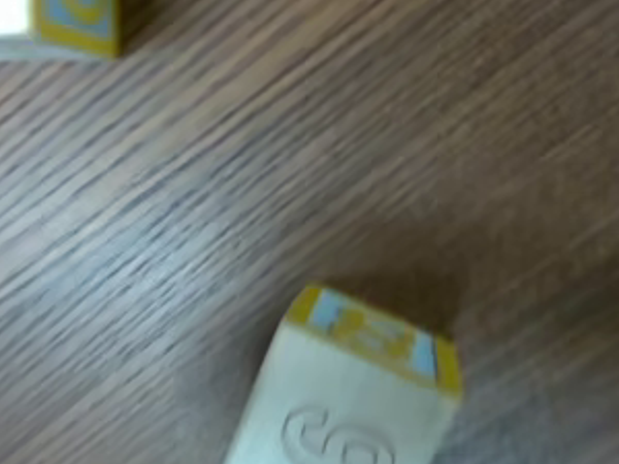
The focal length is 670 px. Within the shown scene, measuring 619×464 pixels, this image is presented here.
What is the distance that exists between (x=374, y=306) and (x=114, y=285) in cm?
5.3

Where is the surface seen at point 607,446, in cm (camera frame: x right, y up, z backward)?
(5.5, -4.0, -12.2)

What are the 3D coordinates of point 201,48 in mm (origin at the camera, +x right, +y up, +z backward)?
(-20, 34, -126)

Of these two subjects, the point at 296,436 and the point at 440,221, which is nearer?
the point at 296,436

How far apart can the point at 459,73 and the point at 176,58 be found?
5.2 cm

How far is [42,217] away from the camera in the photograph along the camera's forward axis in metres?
0.136

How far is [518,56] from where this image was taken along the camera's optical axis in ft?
0.380

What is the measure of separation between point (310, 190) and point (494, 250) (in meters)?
0.035

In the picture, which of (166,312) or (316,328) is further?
(166,312)

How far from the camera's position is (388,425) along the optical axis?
9.8 centimetres

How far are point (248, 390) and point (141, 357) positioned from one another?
2.3cm

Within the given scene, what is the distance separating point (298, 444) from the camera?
10.0 centimetres

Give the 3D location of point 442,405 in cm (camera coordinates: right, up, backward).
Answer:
(1.9, -2.5, -9.7)

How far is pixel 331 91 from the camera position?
122 mm

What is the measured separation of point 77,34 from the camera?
113 mm

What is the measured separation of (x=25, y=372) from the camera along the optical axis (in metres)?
0.142

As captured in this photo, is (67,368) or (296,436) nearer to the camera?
(296,436)

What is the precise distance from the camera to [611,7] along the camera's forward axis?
112mm

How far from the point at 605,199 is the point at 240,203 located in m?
0.066

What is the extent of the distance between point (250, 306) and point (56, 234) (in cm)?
4.3

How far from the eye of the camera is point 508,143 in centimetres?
11.8
